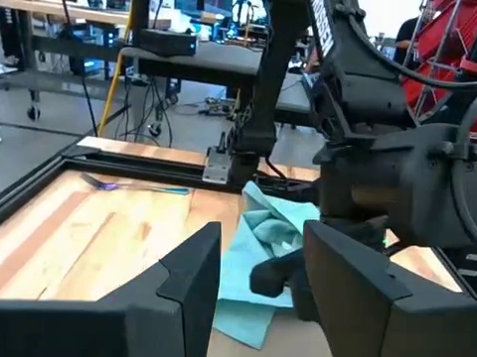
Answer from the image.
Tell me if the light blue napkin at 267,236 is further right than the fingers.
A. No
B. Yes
B. Yes
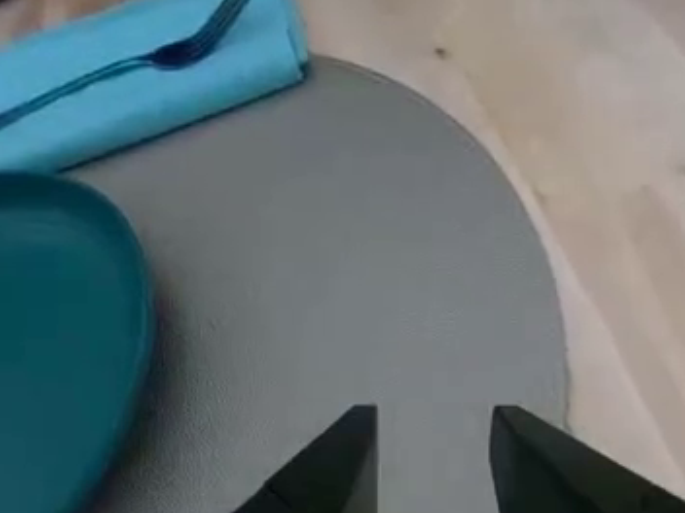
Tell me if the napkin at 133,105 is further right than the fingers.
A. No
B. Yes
A. No
